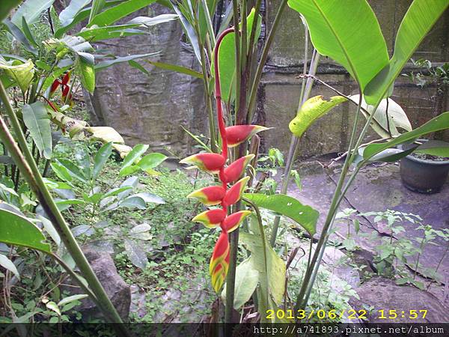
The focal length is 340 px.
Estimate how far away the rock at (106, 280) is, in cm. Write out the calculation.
Endpoints: (96, 246), (96, 319)
True size: about 20.5 cm
Size in the image = 319 - 246 = 73 px
Depth = focal length * true size / size in the image = 340 * 20.5 / 73 = 95.5 cm
